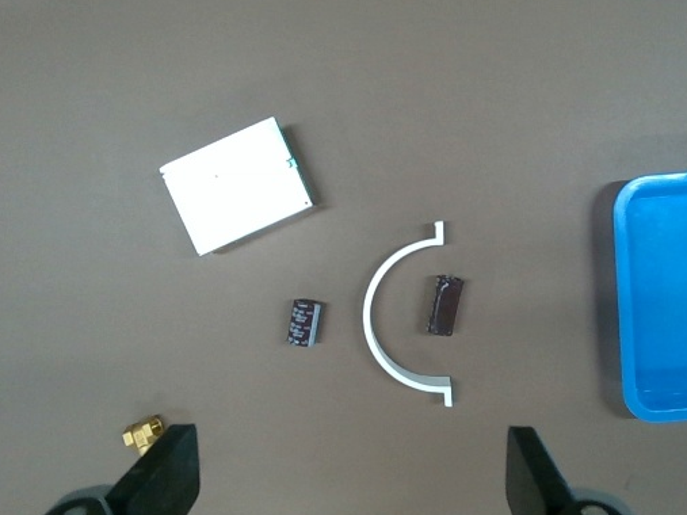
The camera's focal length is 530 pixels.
- TCP advance needed to reach the plate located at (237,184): 15 in
- the black capacitor located at (306,321) approach depth from the jaw tips: 15 in
- L/R of the brown capacitor located at (443,305) w.r.t. gripper: Right
- fingers to the brown capacitor located at (443,305) forward along the approach axis: 15 in
- the bracket offset from the jaw tips along pointing direction: 15 in
- the black capacitor located at (306,321) left/right from fingers: Left: 3 in
- the plate side relative to gripper (left/right): Left
